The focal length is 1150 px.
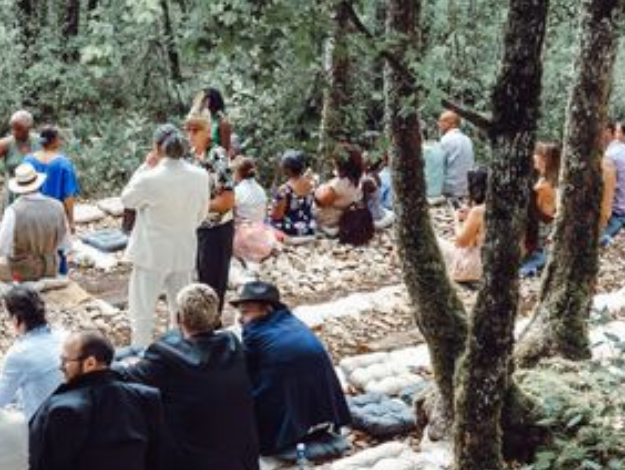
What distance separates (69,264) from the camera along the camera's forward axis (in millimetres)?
11156

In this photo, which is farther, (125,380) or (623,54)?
(623,54)

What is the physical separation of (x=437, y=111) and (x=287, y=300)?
6871 mm

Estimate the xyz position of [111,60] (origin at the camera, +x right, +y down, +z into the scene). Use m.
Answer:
(-0.75, -0.65, 4.23)

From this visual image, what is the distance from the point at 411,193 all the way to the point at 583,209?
1.54 metres

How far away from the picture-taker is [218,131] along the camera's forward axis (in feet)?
34.9

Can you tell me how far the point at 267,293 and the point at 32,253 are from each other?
3.56 meters

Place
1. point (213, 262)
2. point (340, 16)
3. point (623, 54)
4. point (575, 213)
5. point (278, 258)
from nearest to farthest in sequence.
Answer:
point (340, 16) → point (575, 213) → point (213, 262) → point (278, 258) → point (623, 54)

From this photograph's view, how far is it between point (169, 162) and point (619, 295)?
463cm

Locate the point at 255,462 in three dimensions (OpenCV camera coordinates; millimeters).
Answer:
(-318, 1262, 6451)

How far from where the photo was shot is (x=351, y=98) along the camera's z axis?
52.1 ft

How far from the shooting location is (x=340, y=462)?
21.0 feet

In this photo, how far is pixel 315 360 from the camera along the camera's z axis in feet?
22.4

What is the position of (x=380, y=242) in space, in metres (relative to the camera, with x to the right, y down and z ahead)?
(0.68, 0.08, 12.04)

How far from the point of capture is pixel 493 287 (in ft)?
14.6

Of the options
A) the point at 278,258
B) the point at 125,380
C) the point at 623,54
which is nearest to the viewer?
the point at 125,380

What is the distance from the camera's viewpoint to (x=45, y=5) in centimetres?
2049

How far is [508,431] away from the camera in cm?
629

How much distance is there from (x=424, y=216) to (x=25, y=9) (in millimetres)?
15674

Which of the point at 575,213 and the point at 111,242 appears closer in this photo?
the point at 575,213

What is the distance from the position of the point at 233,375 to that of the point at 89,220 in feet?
21.6

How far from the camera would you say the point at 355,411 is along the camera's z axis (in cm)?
740

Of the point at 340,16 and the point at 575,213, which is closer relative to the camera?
the point at 340,16
